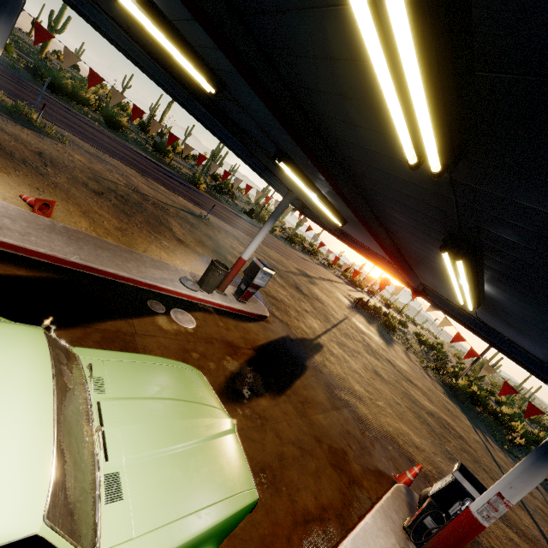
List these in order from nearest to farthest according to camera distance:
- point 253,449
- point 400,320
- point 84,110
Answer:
point 253,449
point 84,110
point 400,320

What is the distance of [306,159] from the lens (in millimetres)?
4656

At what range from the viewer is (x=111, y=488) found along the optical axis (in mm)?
1985

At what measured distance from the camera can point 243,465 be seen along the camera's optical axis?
10.1 ft

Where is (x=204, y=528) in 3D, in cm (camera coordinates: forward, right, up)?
(220, -56, -204)

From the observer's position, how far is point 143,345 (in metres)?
4.92

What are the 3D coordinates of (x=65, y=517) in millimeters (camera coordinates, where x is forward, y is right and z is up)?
(1521, -1158, -1353)

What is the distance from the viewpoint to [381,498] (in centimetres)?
571

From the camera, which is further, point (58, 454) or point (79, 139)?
point (79, 139)

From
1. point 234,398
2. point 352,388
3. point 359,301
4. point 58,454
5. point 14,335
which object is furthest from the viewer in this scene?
point 359,301

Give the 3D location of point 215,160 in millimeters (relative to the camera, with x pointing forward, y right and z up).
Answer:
(49562, -10609, 20522)

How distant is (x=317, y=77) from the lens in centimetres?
216

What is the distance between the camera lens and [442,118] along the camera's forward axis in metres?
1.44

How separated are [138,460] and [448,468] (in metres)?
11.6

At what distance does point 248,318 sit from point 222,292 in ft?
4.16

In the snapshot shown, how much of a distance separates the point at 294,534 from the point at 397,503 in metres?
3.02

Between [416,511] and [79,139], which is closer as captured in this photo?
[416,511]

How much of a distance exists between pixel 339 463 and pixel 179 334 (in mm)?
4364

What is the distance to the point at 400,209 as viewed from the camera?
3.58m

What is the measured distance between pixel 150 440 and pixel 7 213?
5.48 m

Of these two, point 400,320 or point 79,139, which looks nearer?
point 79,139

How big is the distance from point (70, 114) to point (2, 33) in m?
16.9

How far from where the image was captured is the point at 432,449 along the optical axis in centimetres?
1019
